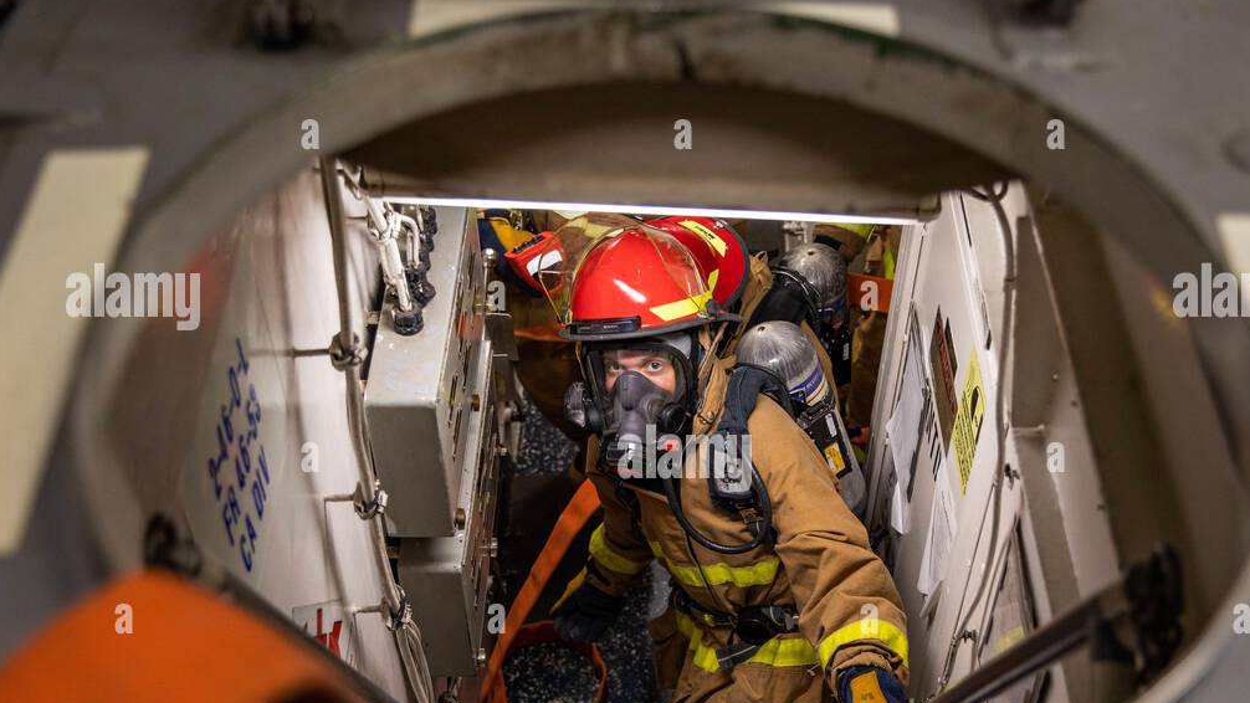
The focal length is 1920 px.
- the red firefighting helmet at 636,288 vs pixel 191,67 nearer: pixel 191,67
- the full-face respirator mask at 636,399 depth (from camera) (centimeters): 343
- the firefighter in tan bunker gear at 718,560 depth (centimeters): 353
- depth at the warning placard at 969,419 (centimeters): 316
